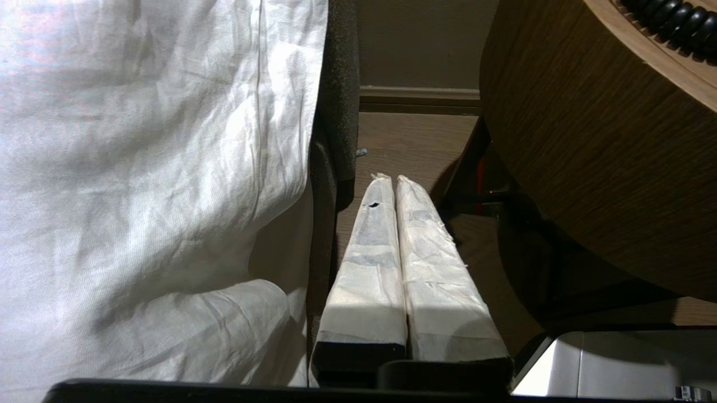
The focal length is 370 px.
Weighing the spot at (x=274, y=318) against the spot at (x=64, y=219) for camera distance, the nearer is the spot at (x=64, y=219).
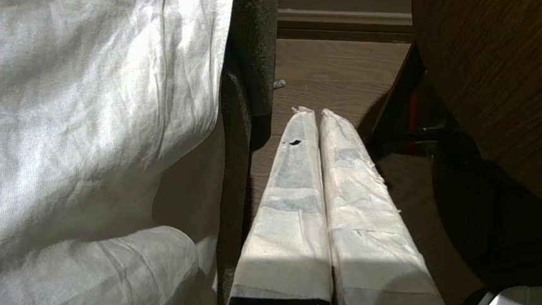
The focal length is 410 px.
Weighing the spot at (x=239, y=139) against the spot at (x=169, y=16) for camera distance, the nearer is the spot at (x=169, y=16).
